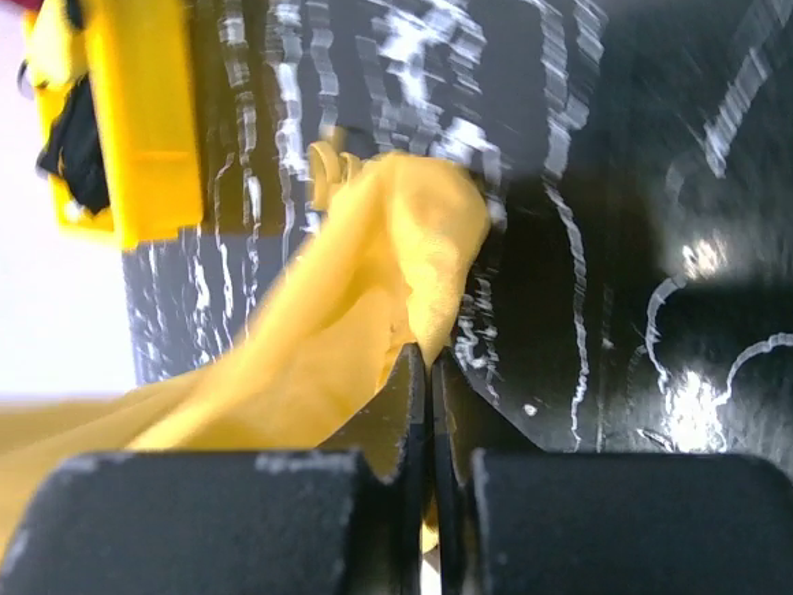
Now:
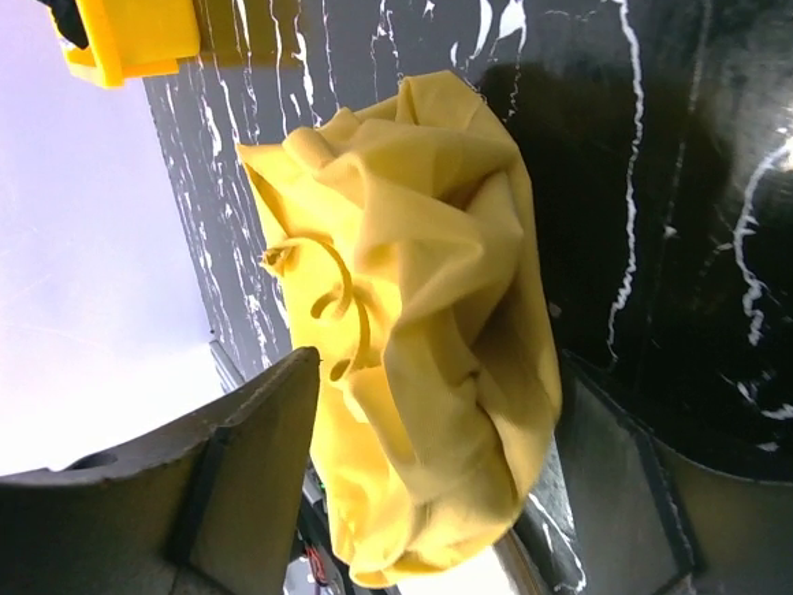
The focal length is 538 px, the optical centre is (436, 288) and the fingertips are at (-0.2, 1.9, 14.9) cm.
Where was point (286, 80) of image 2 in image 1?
[293, 246]
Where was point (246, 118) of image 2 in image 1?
[244, 275]
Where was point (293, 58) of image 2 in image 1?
[300, 230]
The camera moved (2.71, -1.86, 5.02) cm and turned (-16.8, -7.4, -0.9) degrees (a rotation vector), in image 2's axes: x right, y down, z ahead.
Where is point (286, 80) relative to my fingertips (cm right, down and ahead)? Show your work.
Match in image 1: (293, 246)
Lens distortion: small
With the camera's turn undone = (293, 246) rotated by (16.8, 7.4, 0.9) degrees = (361, 80)
Parallax in x = 361 - 286 = 75 px
Pixels from centre = 361 - 436 = -75 px
Depth = (focal length * move right - pixels from centre * move ahead) / parallax = (538 * 2.71 - (-75) * 5.02) / 75 = (1457.98 - (-376.5)) / 75 = 1834.48 / 75 = 24.5 cm
Right of the camera = (x - centre x) * depth / focal length = (286 - 436) * 24.5 / 538 = -6.8 cm
Down from the camera = (y - centre y) * depth / focal length = (80 - 288) * 24.5 / 538 = -9.5 cm
From the fingertips = (right, down, depth) - fingertips = (-6.8, -9.5, 24.5) - (-0.2, 1.9, 14.9) = (-6.6, -11.4, 9.6) cm
Would the fingertips close on that exact spot? no
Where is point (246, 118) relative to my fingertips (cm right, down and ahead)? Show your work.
Match in image 1: (244, 275)
Lens distortion: small
With the camera's turn undone = (244, 275) rotated by (16.8, 7.4, 0.9) degrees = (313, 112)
Parallax in x = 313 - 246 = 67 px
Pixels from centre = 313 - 436 = -123 px
Depth = (focal length * move right - pixels from centre * move ahead) / parallax = (538 * 2.71 - (-123) * 5.02) / 67 = (1457.98 - (-617.46)) / 67 = 2075.44 / 67 = 31.0 cm
Right of the camera = (x - centre x) * depth / focal length = (246 - 436) * 31.0 / 538 = -10.9 cm
Down from the camera = (y - centre y) * depth / focal length = (118 - 288) * 31.0 / 538 = -9.8 cm
From the fingertips = (right, down, depth) - fingertips = (-10.9, -9.8, 31.0) - (-0.2, 1.9, 14.9) = (-10.7, -11.7, 16.1) cm
Would the fingertips close on that exact spot? no
